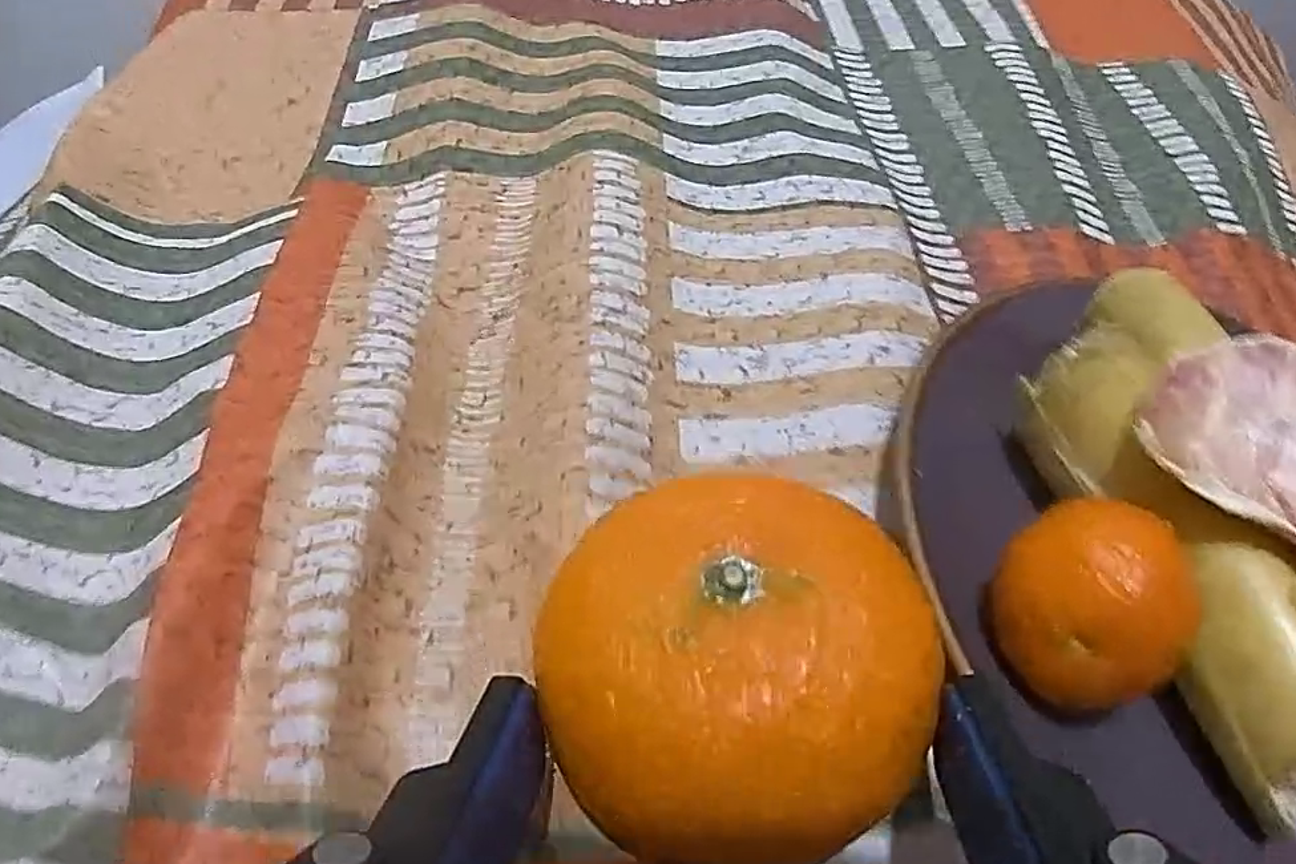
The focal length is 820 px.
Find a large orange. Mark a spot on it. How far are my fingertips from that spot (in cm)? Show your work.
Where the fingertips would meet: pixel (744, 697), depth ≈ 13.1 cm
Large orange: pixel (739, 673), depth ≈ 10.0 cm
Ahead = object depth − fingertip depth = 10.0 − 13.1 = -3.1 cm
Right of the fingertips ≈ -0.1 cm
Down from the fingertips ≈ -1.1 cm
Total distance = √(ahead² + right² + down²) = √((-3.1)² + (-0.1)² + (-1.1)²) = 3.3 cm
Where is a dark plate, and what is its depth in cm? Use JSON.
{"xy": [956, 427], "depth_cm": 16.8}
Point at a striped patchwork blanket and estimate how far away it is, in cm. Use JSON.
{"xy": [344, 374], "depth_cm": 16.5}
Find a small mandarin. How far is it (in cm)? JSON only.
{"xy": [1095, 604], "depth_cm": 12.0}
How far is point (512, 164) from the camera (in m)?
0.230
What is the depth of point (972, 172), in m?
0.269
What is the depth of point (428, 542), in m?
0.153
